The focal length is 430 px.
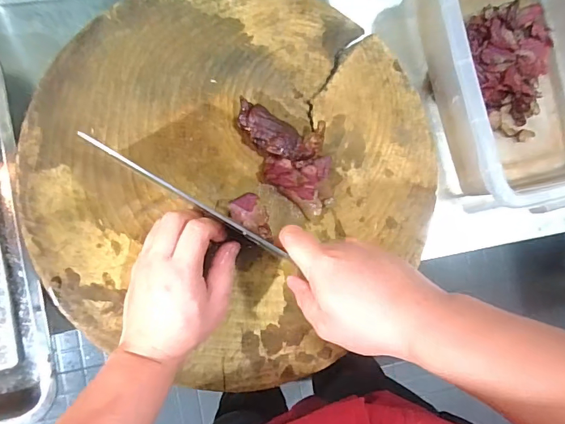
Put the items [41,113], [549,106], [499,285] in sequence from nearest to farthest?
[41,113]
[549,106]
[499,285]

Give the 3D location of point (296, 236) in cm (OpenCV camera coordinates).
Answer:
(1.1, 1.9, 33.5)

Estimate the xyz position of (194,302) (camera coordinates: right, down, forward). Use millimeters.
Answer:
(-72, 75, 356)

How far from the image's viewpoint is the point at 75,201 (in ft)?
1.35

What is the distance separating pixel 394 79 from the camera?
1.493 ft

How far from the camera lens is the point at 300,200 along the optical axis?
432mm

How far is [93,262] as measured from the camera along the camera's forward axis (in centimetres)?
41.2

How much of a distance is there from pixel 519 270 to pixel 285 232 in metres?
1.29

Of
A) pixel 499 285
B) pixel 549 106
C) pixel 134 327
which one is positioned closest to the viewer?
pixel 134 327

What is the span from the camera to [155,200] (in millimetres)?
430

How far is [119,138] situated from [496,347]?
36.8cm

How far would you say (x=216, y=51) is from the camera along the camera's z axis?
1.447 ft

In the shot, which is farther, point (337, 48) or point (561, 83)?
point (561, 83)

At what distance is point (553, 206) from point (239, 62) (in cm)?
36.0

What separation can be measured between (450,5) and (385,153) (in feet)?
0.54

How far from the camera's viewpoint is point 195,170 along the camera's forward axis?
0.44 meters

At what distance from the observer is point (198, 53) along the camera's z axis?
438 millimetres

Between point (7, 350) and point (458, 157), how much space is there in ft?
1.82

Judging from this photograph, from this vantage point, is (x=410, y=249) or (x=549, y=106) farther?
(x=549, y=106)

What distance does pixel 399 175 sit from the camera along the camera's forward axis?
1.484 ft

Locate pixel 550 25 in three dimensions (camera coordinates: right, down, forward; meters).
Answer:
(0.357, -0.248, 0.574)

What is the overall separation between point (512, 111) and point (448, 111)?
0.357 feet
